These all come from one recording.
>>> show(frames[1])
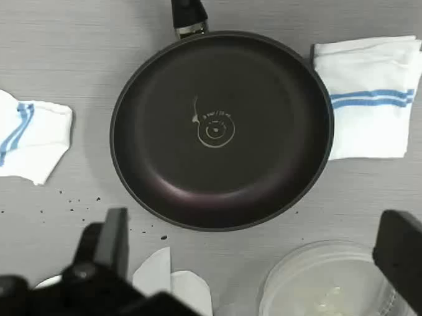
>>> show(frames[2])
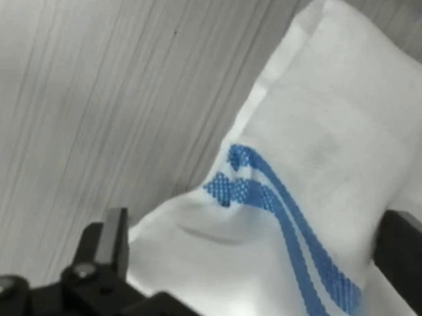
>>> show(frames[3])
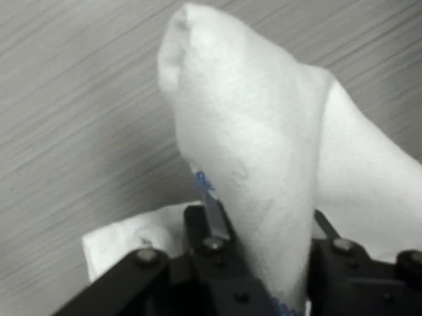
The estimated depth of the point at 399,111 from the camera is 20 cm.
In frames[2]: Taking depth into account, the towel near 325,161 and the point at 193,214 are 6 cm apart.
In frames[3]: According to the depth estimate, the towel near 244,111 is 13 cm from the camera.
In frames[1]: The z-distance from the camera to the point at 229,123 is 69 cm.
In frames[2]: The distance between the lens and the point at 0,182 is 20 cm.
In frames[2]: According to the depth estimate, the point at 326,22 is 18 cm from the camera.
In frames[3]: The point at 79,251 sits 21 cm from the camera.
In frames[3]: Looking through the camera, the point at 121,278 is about 11 cm away.
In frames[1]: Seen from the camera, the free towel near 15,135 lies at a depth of 68 cm.
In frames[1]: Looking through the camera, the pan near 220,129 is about 69 cm away.
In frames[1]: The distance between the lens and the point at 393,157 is 71 cm.
